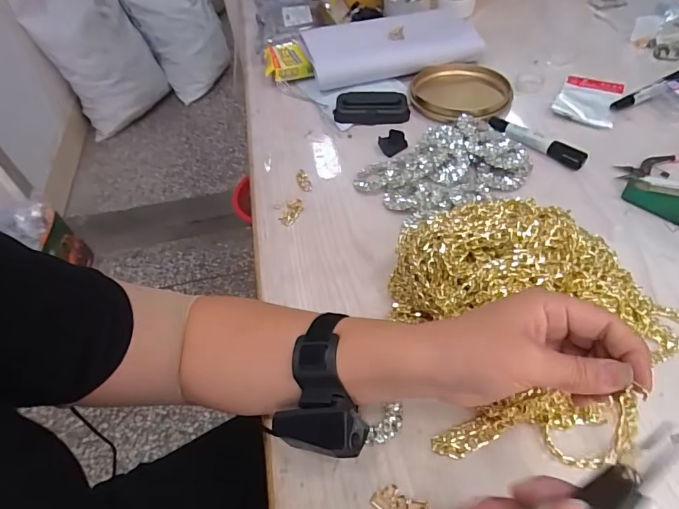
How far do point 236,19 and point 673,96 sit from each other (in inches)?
39.36

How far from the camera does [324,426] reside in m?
0.300

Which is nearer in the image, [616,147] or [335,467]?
[335,467]

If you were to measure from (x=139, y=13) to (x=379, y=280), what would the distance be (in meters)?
2.066

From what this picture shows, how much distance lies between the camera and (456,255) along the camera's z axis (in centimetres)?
38.8

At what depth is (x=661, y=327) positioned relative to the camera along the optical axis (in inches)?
15.21

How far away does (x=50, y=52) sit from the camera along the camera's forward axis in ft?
5.949

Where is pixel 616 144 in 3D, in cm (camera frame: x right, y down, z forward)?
(35.3, -13.9, 54.9)

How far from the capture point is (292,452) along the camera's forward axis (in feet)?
1.152

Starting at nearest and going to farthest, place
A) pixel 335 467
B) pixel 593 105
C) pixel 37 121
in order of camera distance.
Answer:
pixel 335 467 → pixel 593 105 → pixel 37 121

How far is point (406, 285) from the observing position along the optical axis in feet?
1.356

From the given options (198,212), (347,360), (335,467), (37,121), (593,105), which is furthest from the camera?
(37,121)

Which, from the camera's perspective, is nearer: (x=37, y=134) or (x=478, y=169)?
(x=478, y=169)

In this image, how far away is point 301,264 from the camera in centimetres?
48.6

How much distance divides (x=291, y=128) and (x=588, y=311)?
50.3 centimetres

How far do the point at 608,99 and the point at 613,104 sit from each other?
0.028 meters

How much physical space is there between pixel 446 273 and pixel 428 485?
0.175 m

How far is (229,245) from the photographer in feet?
5.076

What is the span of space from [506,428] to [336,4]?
907 millimetres

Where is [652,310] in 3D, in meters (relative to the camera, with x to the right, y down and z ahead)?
(0.291, 0.053, 0.394)

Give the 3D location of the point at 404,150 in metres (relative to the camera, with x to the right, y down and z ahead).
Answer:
(0.087, -0.137, 0.579)

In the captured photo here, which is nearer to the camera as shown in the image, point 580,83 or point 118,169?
point 580,83

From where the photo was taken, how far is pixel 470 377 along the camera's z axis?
0.262 m
